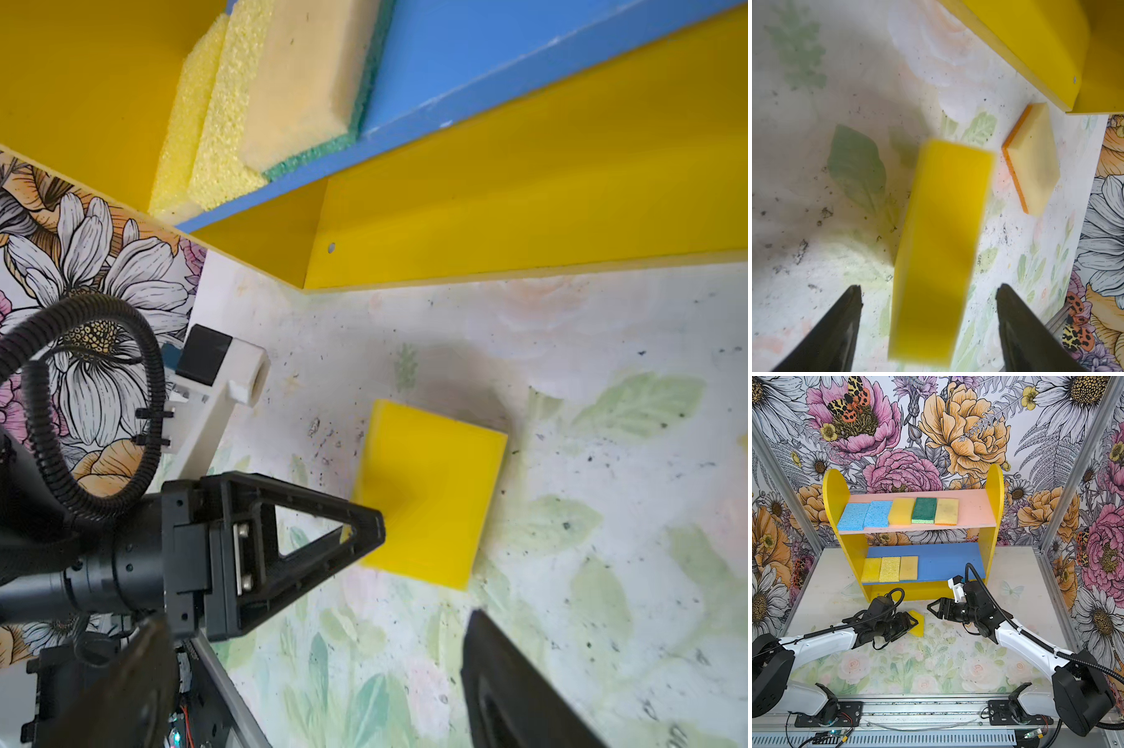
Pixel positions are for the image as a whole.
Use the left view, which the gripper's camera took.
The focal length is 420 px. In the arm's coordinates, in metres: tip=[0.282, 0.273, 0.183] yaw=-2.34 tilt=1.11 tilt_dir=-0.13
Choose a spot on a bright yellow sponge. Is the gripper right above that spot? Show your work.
Bright yellow sponge: at (430, 493)
Where the gripper would land: (587, 588)
Error right in the image ≈ -0.053 m
Error up in the image ≈ 0.043 m
Image right, in the arm's axes = (cos(yaw), sin(yaw)) = (cos(-2.34), sin(-2.34)) = (-0.696, -0.718)
Image up, in the arm's axes = (-sin(yaw), cos(yaw)) = (0.718, -0.696)
Move = error right × image right + error up × image up = -0.053 × (-0.696, -0.718) + 0.043 × (0.718, -0.696) = (0.068, 0.008) m
New position = tip + move = (0.282, 0.273) + (0.068, 0.008) = (0.350, 0.281) m
Distance to move = √(0.068² + 0.008²) = 0.068 m
Lined up (within 0.02 m)? 0.068 ≥ 0.02, so no
